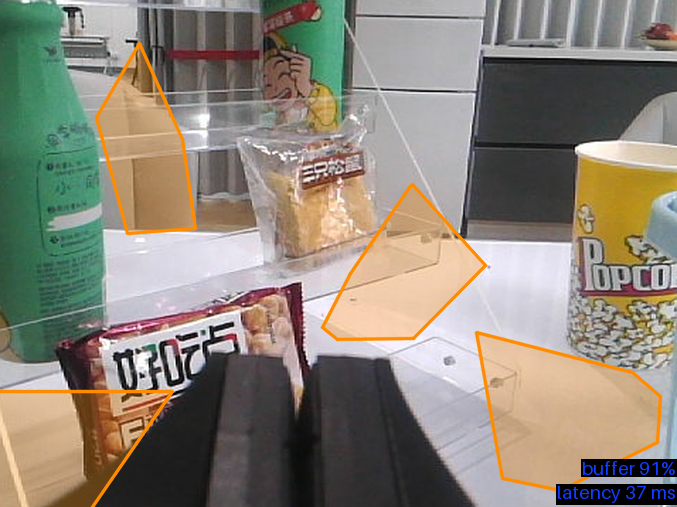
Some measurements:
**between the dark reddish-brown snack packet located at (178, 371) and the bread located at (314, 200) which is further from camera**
bread

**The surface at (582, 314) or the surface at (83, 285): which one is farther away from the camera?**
surface at (582, 314)

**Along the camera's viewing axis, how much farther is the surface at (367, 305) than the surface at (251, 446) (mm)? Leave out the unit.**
637

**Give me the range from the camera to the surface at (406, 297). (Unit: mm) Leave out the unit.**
746

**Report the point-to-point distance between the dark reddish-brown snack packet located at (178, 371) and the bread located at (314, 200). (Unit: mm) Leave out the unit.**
180

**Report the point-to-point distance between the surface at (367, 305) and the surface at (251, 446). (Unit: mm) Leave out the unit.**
639

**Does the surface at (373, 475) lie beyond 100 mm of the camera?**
Nope.

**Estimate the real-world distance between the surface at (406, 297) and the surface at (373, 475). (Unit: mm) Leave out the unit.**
667

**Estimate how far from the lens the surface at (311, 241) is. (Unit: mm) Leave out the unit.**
487

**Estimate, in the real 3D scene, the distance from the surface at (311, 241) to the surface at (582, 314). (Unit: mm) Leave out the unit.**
270

